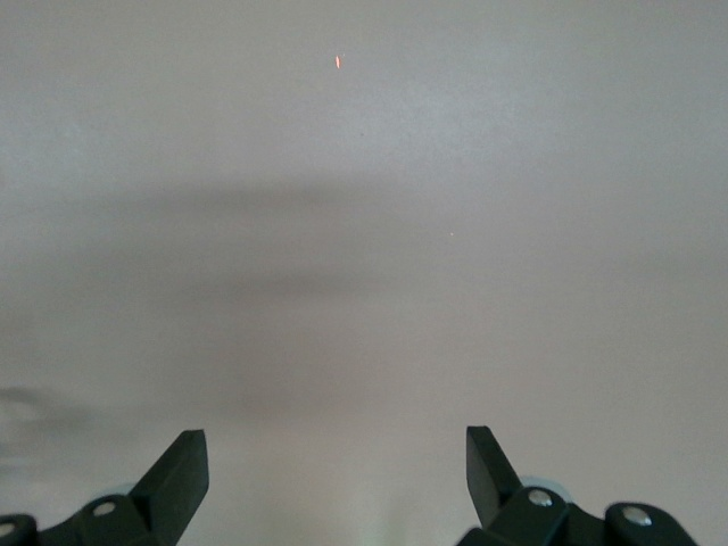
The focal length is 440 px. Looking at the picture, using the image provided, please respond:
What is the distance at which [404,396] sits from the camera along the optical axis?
58.3cm

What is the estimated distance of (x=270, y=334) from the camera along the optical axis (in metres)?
0.558

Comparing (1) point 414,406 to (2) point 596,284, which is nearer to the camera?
(2) point 596,284

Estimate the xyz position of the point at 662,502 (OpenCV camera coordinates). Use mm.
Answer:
(429, 330, 632)

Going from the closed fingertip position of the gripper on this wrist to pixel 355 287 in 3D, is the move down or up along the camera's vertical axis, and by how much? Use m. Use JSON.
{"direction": "up", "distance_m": 0.044}

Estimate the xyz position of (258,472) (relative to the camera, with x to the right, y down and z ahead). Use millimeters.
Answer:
(-151, 277, 612)

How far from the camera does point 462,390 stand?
581mm

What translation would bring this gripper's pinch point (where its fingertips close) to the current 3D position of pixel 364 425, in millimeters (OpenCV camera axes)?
(8, 145, 430)

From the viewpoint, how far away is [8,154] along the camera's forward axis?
49.6 centimetres

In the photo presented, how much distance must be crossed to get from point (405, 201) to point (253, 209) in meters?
0.179

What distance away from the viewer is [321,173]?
50.6cm

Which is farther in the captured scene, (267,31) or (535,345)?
(535,345)

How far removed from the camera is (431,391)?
0.581m

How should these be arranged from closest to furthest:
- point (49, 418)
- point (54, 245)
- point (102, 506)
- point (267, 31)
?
point (102, 506)
point (267, 31)
point (54, 245)
point (49, 418)

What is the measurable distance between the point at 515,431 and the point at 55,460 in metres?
0.636

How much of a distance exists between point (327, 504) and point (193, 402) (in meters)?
0.240

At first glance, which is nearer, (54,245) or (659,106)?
(659,106)

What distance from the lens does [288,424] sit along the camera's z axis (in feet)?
1.943

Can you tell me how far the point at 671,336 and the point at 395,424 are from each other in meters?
0.378

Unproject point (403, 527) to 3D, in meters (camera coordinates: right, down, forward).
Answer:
(0.053, 0.369, 0.639)

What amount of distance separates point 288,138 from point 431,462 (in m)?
0.466

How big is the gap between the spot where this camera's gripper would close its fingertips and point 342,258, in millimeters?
378

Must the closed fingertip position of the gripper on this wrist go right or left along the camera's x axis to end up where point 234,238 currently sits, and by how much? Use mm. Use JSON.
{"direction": "left", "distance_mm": 147}

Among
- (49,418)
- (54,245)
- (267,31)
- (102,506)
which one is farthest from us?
(49,418)

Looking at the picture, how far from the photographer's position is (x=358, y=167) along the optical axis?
50.5 cm

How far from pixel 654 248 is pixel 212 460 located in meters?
0.639

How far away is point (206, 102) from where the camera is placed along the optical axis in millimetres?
485
